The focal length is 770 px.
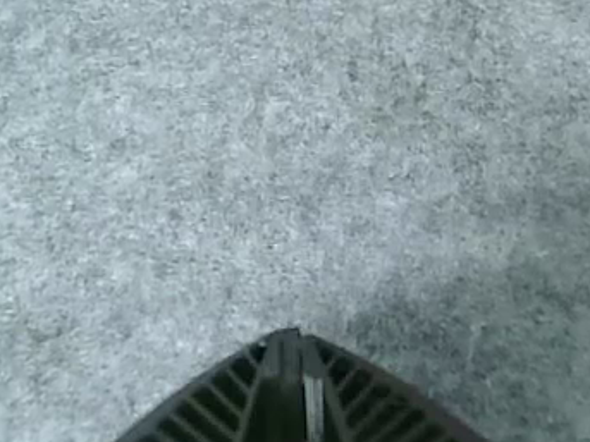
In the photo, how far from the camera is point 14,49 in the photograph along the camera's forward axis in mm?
210

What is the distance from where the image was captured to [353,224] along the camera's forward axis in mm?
186

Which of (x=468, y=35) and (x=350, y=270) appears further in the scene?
(x=468, y=35)

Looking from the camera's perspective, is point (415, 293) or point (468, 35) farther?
point (468, 35)

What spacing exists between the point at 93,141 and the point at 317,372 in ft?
0.350

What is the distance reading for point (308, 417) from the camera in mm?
115

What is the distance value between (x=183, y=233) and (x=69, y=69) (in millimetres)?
57

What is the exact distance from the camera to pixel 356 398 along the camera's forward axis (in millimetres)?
111

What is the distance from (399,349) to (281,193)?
0.157 feet

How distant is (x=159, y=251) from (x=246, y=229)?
21mm

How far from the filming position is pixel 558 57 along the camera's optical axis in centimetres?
20.2

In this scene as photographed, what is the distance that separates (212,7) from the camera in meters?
0.214

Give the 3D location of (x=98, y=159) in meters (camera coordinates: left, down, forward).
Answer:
(0.048, -0.015, 0.196)

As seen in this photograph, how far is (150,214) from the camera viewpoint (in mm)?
189

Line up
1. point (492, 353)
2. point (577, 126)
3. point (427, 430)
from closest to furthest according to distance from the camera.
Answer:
point (427, 430), point (492, 353), point (577, 126)

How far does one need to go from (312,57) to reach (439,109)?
0.037 m

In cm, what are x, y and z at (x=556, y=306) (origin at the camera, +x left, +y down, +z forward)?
(-6.0, 2.0, 17.5)

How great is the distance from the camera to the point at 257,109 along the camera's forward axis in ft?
0.655

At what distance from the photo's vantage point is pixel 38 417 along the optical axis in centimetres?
17.1

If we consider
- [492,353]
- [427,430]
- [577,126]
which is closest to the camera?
[427,430]

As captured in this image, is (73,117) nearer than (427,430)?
No

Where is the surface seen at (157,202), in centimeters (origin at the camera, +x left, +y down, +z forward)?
(3.3, -0.5, 19.0)
